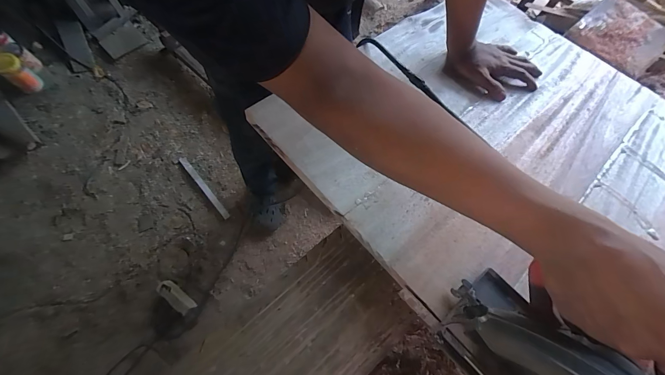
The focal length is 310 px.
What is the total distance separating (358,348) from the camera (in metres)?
0.427

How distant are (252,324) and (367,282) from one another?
0.173 meters

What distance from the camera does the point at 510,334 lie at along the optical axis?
28.7 centimetres

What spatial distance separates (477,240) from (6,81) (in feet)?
5.928

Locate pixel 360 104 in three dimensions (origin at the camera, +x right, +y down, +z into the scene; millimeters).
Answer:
(24, -71, 267)

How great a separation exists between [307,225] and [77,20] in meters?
1.414

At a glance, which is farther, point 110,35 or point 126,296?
point 110,35

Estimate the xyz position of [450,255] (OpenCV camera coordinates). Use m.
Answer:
(0.168, 0.096, 0.441)

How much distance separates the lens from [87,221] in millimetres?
1226

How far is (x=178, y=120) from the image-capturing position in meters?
1.424

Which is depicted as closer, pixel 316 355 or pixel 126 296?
pixel 316 355

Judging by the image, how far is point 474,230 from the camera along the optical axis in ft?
1.509

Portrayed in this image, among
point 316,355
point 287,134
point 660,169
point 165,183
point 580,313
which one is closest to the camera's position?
point 580,313

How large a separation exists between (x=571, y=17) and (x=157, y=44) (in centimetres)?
186.5

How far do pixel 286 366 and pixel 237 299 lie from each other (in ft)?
2.624

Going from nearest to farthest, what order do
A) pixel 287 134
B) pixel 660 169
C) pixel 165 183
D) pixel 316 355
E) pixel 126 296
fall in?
pixel 316 355
pixel 287 134
pixel 660 169
pixel 126 296
pixel 165 183

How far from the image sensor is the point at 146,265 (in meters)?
1.179

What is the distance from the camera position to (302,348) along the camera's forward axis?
42.2cm

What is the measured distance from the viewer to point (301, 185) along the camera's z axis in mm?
1325

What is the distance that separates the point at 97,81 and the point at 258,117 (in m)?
1.396

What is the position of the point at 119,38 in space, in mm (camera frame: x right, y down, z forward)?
(-1028, -718, 1499)

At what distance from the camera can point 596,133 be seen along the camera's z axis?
573mm

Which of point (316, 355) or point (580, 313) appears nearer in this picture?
point (580, 313)
